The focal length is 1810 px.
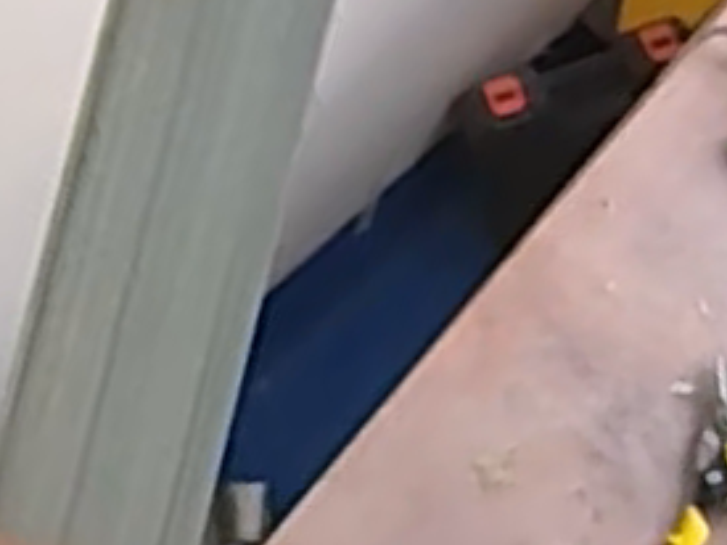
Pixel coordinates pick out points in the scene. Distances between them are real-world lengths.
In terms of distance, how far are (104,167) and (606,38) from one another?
167.2 centimetres

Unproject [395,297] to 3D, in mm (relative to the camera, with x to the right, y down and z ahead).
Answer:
(38, 29, 2133)

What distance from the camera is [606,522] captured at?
1428 millimetres

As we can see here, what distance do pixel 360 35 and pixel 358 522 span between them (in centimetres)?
72.1

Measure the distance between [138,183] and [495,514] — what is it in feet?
3.451

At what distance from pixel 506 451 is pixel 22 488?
1061 mm

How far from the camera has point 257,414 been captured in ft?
7.224

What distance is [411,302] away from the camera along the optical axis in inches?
84.04

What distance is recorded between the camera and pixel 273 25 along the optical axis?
0.441 m

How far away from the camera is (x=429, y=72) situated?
2.097 metres

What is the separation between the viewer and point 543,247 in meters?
1.508

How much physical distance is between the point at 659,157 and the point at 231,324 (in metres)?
1.112

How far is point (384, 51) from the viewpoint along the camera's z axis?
2.053 meters

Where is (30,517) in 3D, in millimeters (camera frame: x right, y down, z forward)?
(-76, 57, 428)

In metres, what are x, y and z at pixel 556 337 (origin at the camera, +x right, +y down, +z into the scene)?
(0.158, 0.053, 1.480)

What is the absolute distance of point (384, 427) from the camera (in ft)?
4.919

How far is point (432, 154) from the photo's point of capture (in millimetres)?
2108

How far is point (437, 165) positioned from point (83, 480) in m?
1.696
